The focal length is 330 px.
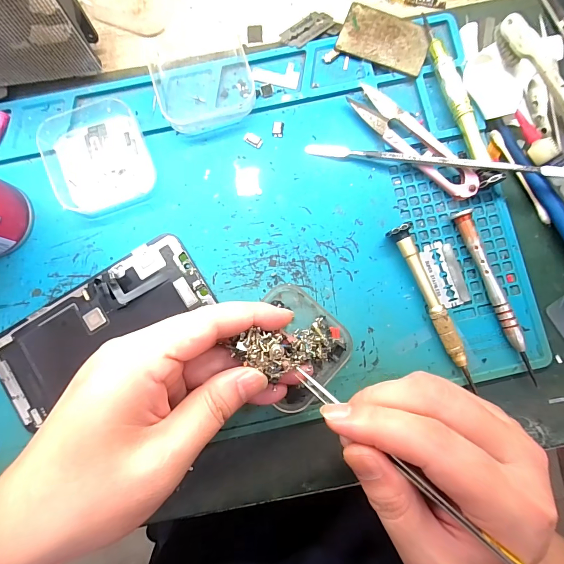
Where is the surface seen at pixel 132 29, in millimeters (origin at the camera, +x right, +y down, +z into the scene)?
(-109, -184, 240)

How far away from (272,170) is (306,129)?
38 millimetres

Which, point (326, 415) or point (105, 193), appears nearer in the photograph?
point (326, 415)

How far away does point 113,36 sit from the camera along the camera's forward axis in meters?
0.239

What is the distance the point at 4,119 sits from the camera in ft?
0.732

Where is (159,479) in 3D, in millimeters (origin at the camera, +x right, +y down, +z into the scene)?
(-49, 78, 130)

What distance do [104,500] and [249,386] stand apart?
0.071 m

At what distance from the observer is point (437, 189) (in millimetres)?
220

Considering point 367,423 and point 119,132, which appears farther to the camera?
point 119,132

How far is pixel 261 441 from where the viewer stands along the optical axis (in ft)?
0.680

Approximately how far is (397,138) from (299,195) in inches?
2.90

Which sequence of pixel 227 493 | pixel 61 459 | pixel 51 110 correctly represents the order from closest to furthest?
pixel 61 459 < pixel 227 493 < pixel 51 110

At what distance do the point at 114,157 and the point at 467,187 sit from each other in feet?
0.765

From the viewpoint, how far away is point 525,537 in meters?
0.123

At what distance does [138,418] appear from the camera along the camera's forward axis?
13.3 centimetres

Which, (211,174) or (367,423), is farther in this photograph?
(211,174)

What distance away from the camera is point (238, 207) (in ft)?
0.724

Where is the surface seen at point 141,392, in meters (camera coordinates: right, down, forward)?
(-0.056, 0.044, 0.131)

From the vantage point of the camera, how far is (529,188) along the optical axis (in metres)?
0.217

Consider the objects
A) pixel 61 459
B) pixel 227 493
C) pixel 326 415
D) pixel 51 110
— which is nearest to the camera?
pixel 61 459

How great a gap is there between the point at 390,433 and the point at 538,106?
241mm

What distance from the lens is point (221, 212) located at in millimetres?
220

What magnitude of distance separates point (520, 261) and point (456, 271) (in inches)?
1.65
